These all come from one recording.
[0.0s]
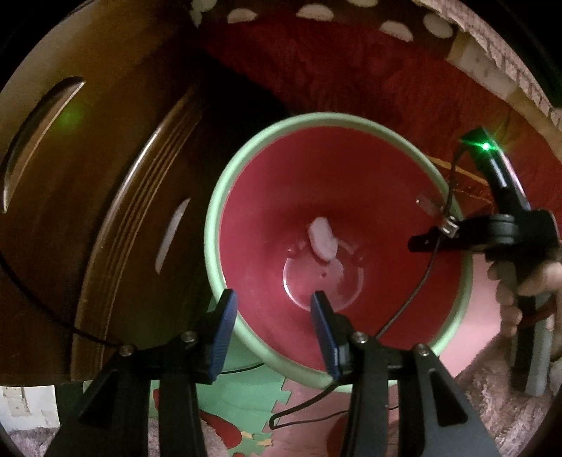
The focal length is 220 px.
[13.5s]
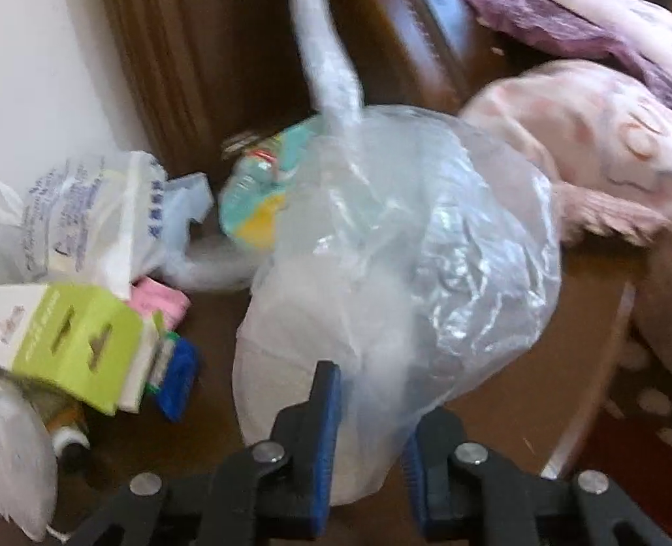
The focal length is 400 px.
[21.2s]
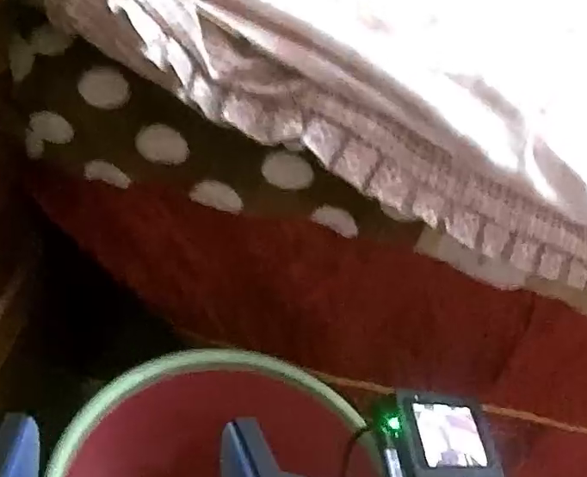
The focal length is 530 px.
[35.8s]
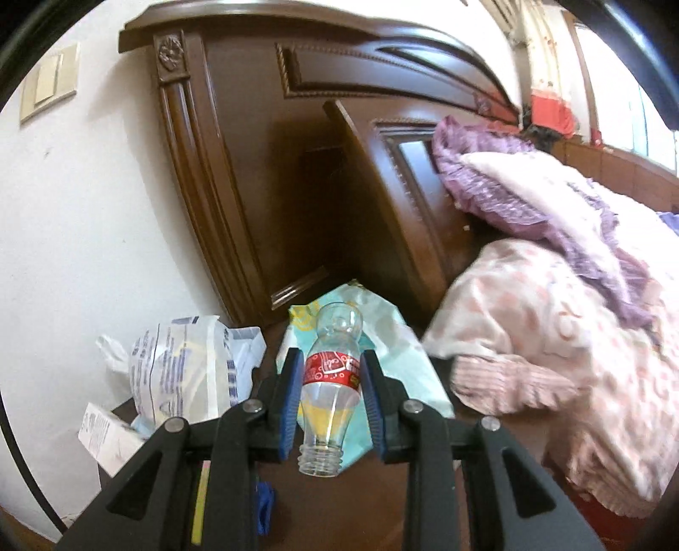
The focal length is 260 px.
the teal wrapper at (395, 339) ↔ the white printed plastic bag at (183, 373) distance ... 0.20 m
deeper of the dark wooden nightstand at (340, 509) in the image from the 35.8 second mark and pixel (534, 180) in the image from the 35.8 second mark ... Pixel (534, 180) in the image from the 35.8 second mark
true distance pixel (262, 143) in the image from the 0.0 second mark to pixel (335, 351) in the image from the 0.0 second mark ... 0.18 m
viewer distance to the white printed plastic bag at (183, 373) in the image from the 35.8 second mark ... 0.20 m
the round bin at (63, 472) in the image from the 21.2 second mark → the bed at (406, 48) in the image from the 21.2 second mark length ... 0.33 m
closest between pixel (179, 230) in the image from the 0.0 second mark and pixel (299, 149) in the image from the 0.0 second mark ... Pixel (299, 149) in the image from the 0.0 second mark
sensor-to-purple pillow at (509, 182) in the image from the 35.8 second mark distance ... 0.32 m
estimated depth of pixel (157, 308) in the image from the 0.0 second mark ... 0.24 m
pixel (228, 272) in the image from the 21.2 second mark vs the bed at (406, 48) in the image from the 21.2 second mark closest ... The bed at (406, 48) in the image from the 21.2 second mark
